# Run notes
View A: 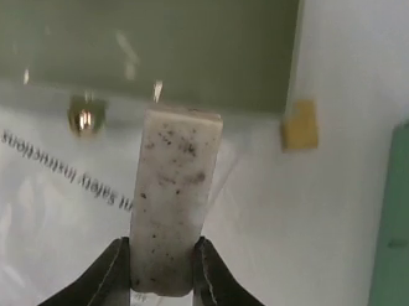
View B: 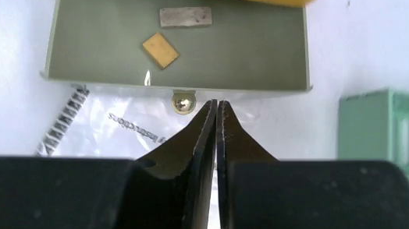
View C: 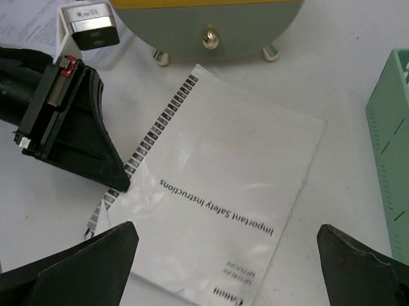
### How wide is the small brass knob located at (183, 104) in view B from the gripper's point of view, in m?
Something like 0.024 meters.

